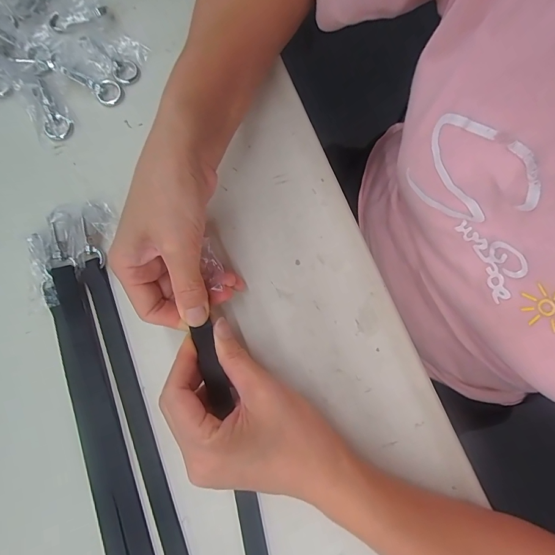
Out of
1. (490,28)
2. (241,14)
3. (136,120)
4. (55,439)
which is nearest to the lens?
(490,28)

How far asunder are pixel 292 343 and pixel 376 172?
0.806 feet

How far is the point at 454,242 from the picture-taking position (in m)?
0.255

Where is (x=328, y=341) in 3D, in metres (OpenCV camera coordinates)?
(0.040, 0.051, 0.277)

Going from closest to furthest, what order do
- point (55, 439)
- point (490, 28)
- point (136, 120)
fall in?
point (490, 28), point (136, 120), point (55, 439)

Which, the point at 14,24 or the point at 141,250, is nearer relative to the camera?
the point at 141,250

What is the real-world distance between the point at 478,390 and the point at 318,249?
259 millimetres

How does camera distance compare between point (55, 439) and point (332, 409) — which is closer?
point (332, 409)

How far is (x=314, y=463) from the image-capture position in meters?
0.207

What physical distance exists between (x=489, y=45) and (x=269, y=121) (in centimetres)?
16.8

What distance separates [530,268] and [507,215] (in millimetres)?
37

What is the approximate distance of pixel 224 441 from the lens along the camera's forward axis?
19.9cm

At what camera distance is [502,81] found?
0.182 m

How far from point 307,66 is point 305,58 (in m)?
0.012

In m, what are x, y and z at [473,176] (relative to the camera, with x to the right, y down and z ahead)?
(0.117, -0.060, 0.209)

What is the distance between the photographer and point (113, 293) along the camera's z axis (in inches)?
11.16

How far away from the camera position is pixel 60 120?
0.307 m

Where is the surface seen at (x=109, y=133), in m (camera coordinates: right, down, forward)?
(-0.149, -0.127, 0.308)

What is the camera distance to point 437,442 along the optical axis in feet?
0.857

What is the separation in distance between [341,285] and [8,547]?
54.2cm

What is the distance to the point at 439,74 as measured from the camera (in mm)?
218

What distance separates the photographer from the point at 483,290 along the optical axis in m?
0.247

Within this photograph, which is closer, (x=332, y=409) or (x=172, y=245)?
(x=172, y=245)
